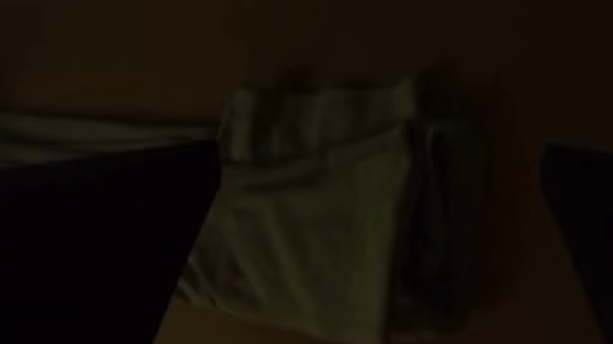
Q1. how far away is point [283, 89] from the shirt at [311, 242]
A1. The segment joining the shirt at [311, 242] and point [283, 89] has a length of 14.0 cm.

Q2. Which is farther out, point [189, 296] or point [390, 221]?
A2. Of point [189, 296] and point [390, 221], the one with the larger depth is point [189, 296].

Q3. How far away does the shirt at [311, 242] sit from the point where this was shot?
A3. The shirt at [311, 242] sits 38.7 cm from the camera.

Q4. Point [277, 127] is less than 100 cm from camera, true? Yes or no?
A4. Yes.

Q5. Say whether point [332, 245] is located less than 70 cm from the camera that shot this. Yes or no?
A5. Yes.

